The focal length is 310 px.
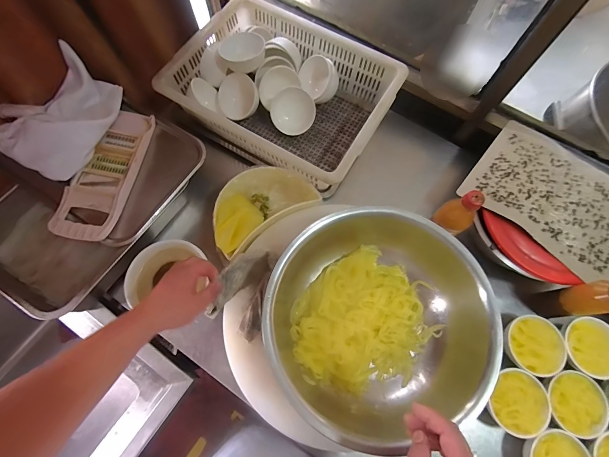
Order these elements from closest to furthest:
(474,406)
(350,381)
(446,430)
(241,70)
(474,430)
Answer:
1. (446,430)
2. (474,406)
3. (350,381)
4. (474,430)
5. (241,70)

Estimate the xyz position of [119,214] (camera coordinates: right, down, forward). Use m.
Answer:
(-0.382, -0.029, 0.642)

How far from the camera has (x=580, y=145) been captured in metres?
0.741

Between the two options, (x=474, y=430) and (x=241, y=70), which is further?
(x=241, y=70)

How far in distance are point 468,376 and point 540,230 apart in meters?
0.344

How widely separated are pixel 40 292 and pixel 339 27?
3.060ft

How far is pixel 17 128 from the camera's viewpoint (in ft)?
2.067

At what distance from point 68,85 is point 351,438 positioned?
0.919m

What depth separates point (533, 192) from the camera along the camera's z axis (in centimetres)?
66.2

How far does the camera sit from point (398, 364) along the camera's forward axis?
1.954 feet

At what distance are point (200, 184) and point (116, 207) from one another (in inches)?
9.11

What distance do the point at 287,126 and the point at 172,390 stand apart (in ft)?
2.165

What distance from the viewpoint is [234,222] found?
671 mm

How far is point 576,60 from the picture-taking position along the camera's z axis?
171.9cm

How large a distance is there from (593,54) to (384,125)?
5.492ft

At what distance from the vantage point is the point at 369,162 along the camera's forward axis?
900 millimetres

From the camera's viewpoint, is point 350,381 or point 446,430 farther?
point 350,381

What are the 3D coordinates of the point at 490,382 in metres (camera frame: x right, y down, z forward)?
(0.290, 0.240, 0.484)

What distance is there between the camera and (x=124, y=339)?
419 mm

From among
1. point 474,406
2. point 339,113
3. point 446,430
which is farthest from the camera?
point 339,113

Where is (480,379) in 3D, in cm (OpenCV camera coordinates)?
(28.3, 24.1, 49.8)

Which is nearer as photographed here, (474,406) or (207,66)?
(474,406)

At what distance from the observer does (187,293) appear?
47.2 centimetres
